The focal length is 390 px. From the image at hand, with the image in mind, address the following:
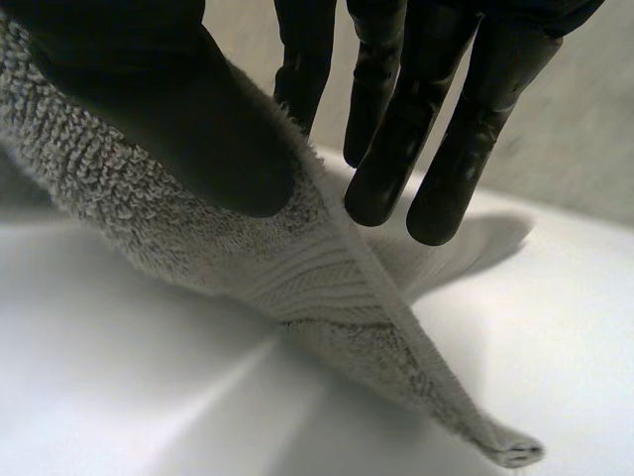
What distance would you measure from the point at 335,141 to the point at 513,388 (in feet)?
1.70

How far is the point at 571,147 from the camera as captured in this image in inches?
21.06

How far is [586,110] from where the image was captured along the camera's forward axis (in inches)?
20.28

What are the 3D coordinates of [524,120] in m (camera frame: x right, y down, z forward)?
(0.300, -0.163, 0.551)

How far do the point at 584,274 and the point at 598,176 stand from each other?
216 mm

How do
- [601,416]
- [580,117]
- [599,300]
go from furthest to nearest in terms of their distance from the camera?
[580,117]
[599,300]
[601,416]

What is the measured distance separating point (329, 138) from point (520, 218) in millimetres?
343

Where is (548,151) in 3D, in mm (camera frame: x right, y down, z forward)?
(333, -118, 549)

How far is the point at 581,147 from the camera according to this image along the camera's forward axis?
0.53 m

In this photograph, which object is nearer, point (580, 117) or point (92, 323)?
point (92, 323)

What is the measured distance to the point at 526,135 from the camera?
0.56 metres

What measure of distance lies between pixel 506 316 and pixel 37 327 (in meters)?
0.39

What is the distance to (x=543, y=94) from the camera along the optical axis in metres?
0.53

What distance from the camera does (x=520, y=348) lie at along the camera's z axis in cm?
29.0

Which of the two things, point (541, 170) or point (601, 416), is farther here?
point (541, 170)

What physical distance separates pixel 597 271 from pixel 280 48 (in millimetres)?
589

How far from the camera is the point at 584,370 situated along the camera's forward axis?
0.28 m

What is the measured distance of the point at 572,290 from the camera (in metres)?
0.36

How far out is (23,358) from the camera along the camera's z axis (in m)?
0.30

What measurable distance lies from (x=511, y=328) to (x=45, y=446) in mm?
344

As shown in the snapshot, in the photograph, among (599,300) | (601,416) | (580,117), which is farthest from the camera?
(580,117)

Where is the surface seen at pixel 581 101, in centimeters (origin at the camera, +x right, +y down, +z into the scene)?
(35.7, -17.8, 51.6)
